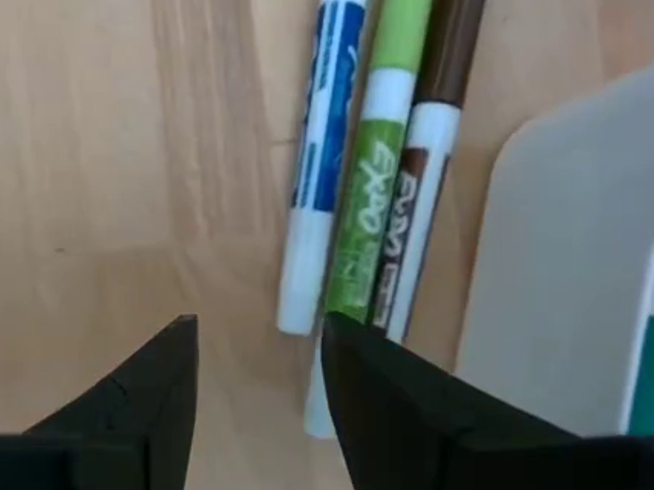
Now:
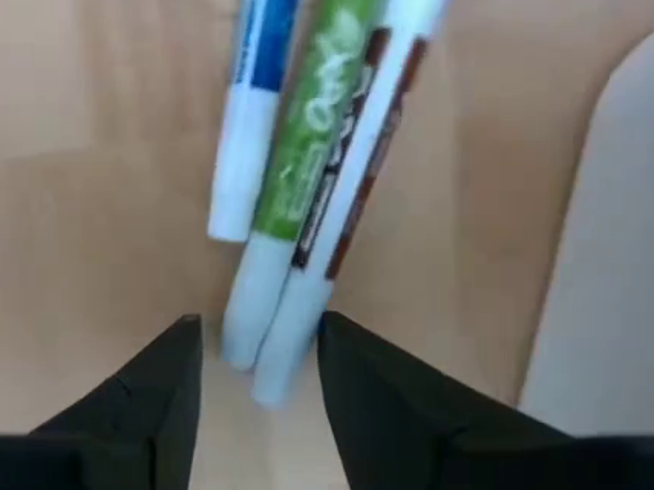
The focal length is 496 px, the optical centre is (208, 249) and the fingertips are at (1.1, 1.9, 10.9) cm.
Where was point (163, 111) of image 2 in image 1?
[228, 216]
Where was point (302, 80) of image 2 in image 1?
[352, 196]
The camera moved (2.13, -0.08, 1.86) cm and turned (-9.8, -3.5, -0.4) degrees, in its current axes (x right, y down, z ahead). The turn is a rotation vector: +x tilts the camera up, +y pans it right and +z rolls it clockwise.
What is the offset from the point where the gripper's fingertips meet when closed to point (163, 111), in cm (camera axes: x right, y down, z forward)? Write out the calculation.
Same point in image 1: (228, 216)
Lens distortion: small
With the camera's turn undone = (228, 216) rotated by (9.8, 3.5, 0.4) degrees = (260, 129)
Parallax in x = 260 - 163 = 97 px
Pixels from centre = 260 - 208 = 52 px
Depth = (focal length * move right - pixels from centre * move ahead) / parallax = (496 * 2.13 - 52 * 1.86) / 97 = (1056.48 - 96.72) / 97 = 959.76 / 97 = 9.9 cm
Right of the camera = (x - centre x) * depth / focal length = (163 - 208) * 9.9 / 496 = -0.9 cm
Down from the camera = (y - centre y) * depth / focal length = (111 - 249) * 9.9 / 496 = -2.8 cm
Offset = (right, down, depth) - fingertips = (-0.9, -2.8, 9.9) - (1.1, 1.9, 10.9) = (-2.0, -4.7, -1.0) cm
Between the fingers? no
